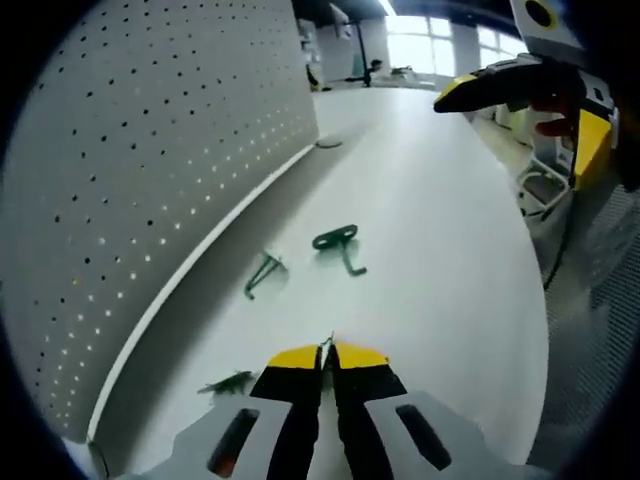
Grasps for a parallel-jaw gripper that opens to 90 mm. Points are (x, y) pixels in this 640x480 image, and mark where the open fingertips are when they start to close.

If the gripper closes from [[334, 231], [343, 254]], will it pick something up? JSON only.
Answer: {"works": true}

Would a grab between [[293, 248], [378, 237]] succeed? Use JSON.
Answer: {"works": true}

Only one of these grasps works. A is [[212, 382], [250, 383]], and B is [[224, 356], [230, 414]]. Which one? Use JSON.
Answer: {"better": "B", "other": "too_narrow"}

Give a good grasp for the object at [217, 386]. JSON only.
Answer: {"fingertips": [[224, 369], [233, 399]]}

